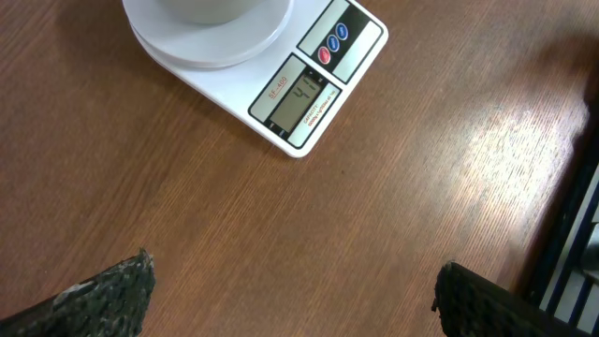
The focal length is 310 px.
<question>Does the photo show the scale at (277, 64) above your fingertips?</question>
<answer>yes</answer>
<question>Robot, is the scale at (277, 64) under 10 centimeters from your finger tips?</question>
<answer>no</answer>
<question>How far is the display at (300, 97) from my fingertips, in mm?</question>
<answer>~194 millimeters</answer>
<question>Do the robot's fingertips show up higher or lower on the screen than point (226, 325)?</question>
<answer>higher</answer>
